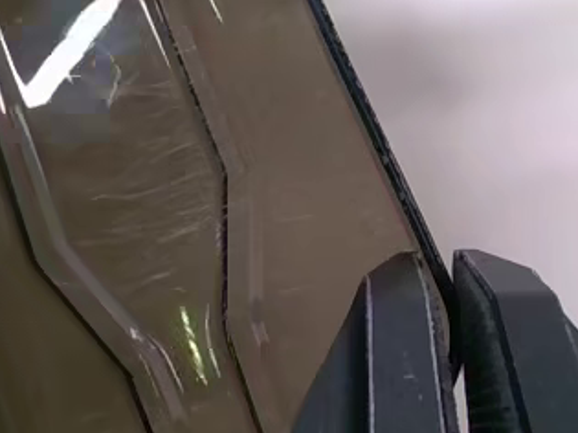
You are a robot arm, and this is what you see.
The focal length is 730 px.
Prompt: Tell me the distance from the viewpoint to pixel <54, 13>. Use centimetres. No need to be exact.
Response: 13cm

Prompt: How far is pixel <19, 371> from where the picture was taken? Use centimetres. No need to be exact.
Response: 12cm

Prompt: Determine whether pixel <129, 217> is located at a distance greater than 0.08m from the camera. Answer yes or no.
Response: yes

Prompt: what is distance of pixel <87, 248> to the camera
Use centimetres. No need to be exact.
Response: 12cm

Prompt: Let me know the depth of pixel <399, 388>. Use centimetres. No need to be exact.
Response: 7cm

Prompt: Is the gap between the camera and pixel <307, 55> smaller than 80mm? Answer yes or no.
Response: no

